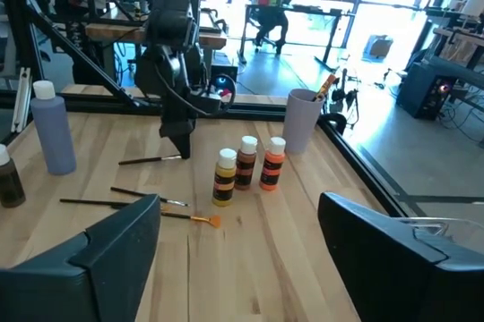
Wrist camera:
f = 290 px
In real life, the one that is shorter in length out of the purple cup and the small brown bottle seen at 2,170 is the small brown bottle.
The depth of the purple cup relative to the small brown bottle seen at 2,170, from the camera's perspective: farther.
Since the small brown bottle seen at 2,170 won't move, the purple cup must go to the left in the image to meet it.
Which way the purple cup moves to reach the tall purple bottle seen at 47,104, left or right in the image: left.
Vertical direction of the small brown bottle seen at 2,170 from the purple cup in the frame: down
